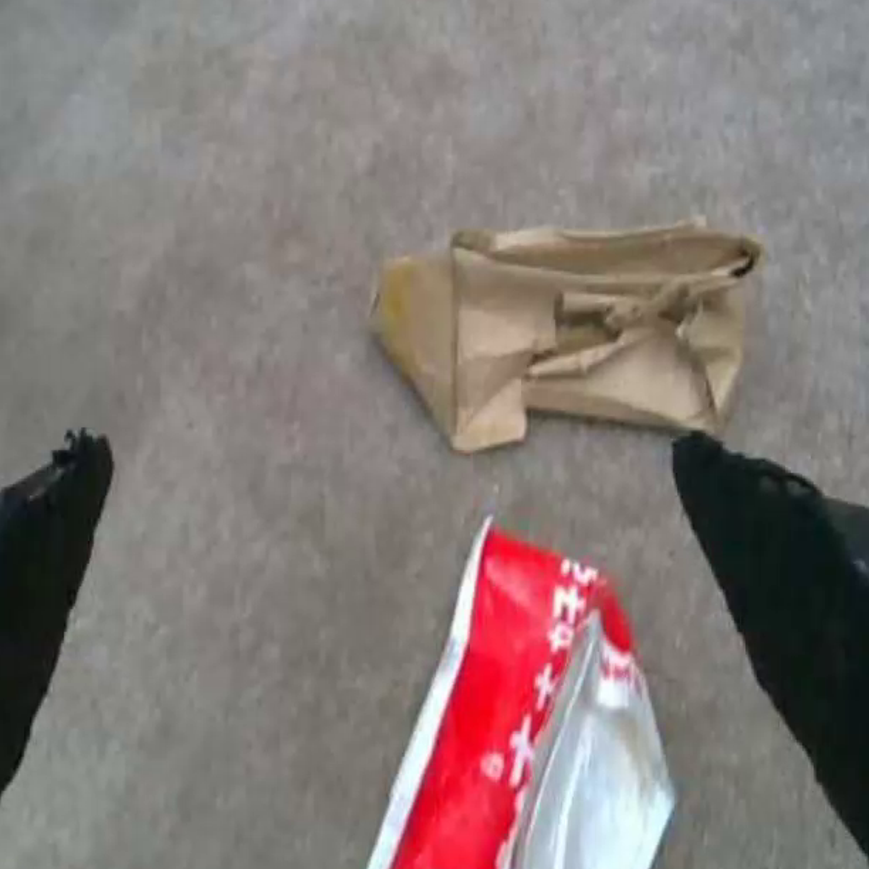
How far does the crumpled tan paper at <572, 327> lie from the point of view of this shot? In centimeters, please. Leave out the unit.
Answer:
33.4
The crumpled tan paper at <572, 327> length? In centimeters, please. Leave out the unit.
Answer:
16.8
